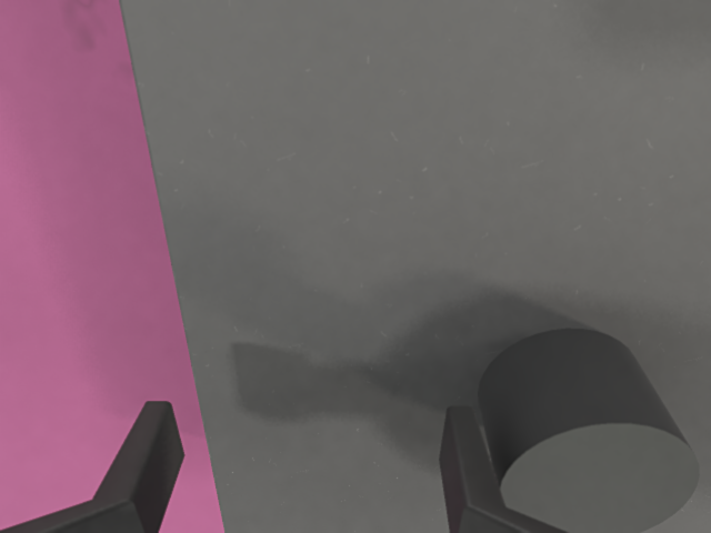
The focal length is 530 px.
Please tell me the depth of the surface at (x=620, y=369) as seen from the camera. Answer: 11.9 cm.
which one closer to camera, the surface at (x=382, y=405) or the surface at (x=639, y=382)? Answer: The surface at (x=639, y=382).
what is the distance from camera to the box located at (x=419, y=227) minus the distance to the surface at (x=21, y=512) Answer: -16.4 cm.
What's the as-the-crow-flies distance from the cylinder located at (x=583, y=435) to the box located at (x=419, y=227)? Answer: 5.5 cm.
